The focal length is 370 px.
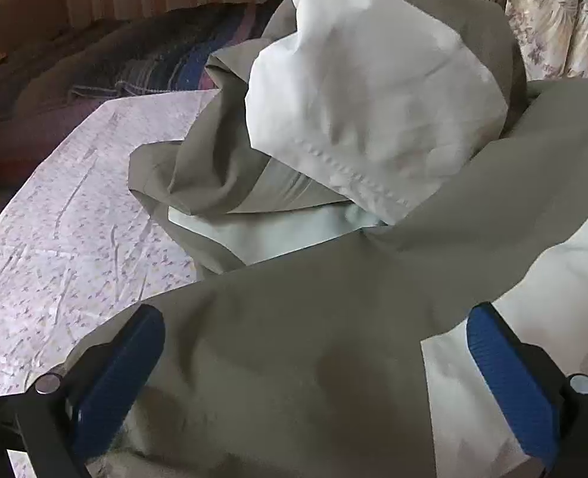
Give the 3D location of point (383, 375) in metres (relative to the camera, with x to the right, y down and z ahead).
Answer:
(0.043, 0.067, 0.168)

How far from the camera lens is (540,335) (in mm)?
157

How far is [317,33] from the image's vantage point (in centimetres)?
15.8

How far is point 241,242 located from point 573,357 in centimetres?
22.1

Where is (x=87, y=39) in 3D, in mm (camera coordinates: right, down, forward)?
(-1444, -1318, 1965)

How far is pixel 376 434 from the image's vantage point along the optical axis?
146mm

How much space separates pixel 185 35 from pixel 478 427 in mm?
2068

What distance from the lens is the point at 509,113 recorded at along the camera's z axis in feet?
0.753

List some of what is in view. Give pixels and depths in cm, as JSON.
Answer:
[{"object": "table", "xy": [33, 275], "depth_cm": 26.8}]

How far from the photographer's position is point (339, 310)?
0.197 metres

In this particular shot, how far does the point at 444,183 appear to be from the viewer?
0.219 m

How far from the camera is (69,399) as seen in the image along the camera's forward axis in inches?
2.51

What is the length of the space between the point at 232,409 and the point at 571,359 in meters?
0.169

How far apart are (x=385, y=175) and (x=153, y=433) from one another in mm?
184

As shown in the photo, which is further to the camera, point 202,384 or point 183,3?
point 183,3

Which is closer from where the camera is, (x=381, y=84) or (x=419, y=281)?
(x=381, y=84)

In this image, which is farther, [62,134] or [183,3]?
[183,3]

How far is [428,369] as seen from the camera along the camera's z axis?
0.551 ft
